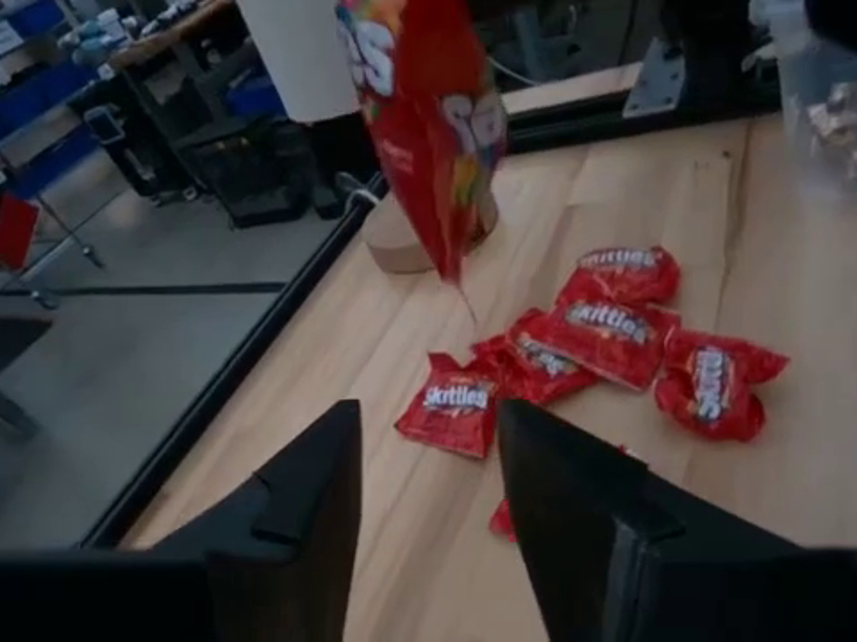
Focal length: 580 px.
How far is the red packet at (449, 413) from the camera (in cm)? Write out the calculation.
Actual size ≈ 5.7 cm
Endpoints: (439, 447), (463, 368)
Apparent size = √((463 - 439)² + (447 - 368)²) = 83 px
Distance from the camera = focal length × actual size / apparent size = 580 × 5.7 / 83 = 39.8 cm
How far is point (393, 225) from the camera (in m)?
0.600
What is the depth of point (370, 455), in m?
0.418
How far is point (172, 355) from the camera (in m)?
2.505
